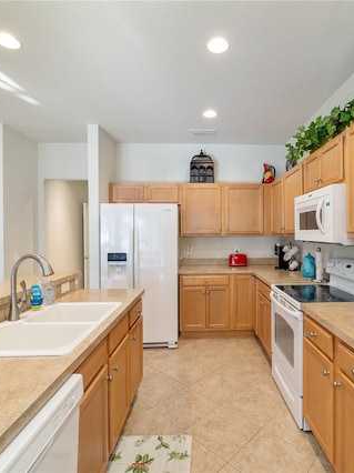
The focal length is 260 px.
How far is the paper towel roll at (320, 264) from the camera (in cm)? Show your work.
Edge pixels: (319, 247), (319, 282)
Actual size ≈ 34.4 cm
Size in pixels = 282 - 247 = 35 px
Distance from the camera = focal length × actual size / size in pixels = 260 × 34.4 / 35 = 255.5 cm
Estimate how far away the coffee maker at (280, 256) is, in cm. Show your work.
Edge pixels: (279, 243), (282, 269)
Actual size ≈ 36.2 cm
Size in pixels = √((282 - 279)² + (269 - 243)²) = 26 px
Distance from the camera = focal length × actual size / size in pixels = 260 × 36.2 / 26 = 362.0 cm
